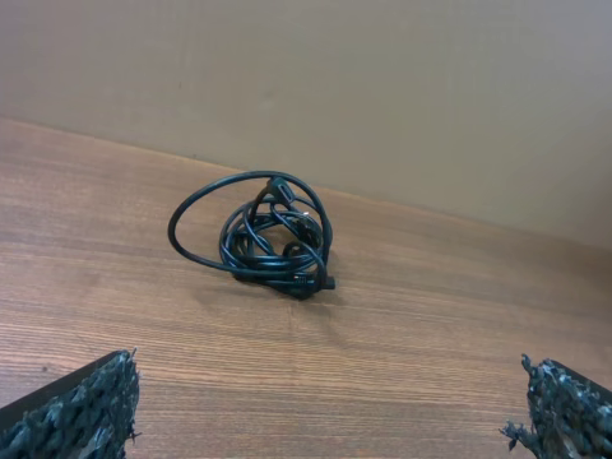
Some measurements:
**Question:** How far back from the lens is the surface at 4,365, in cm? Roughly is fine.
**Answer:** 27 cm.

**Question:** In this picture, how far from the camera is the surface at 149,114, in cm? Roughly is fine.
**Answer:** 57 cm.

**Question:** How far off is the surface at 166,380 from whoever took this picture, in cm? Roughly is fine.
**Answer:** 29 cm.

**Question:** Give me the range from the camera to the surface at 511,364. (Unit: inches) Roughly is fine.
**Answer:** 16 in.

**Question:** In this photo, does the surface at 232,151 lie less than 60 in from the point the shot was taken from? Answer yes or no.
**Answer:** Yes.

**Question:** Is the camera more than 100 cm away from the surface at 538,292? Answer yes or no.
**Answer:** No.

